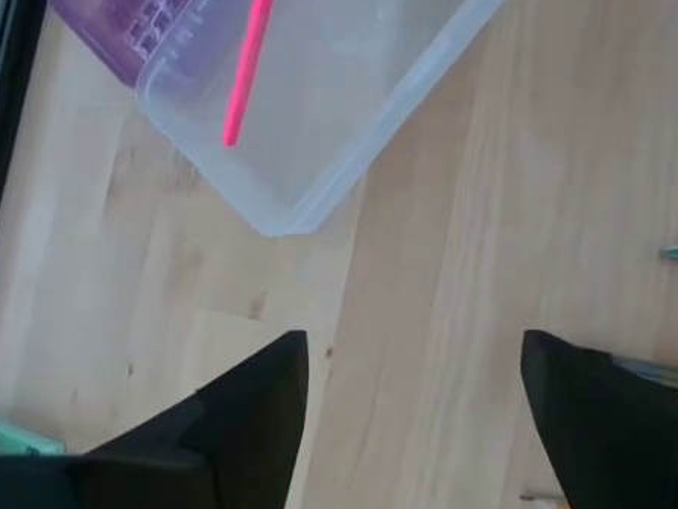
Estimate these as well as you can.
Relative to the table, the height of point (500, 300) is 0.0 cm.
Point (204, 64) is 1.7 cm above the table.
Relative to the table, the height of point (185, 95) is 1.7 cm.
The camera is 22.5 cm above the table.
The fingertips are 11.9 cm off the table.
